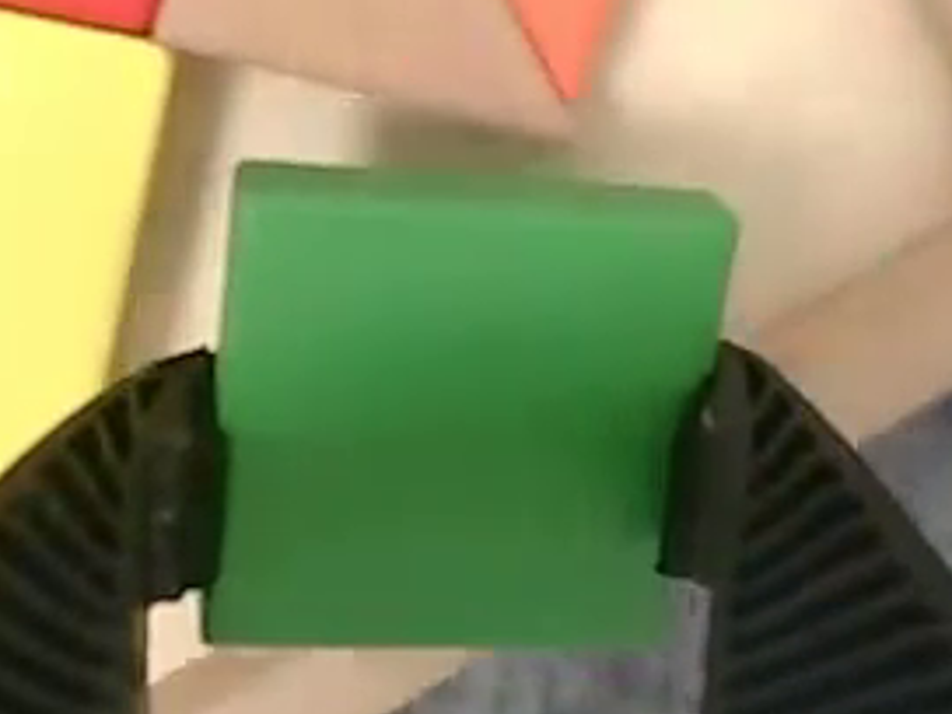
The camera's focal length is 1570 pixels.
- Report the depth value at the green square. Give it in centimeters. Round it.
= 11
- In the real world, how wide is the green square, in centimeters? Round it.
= 3
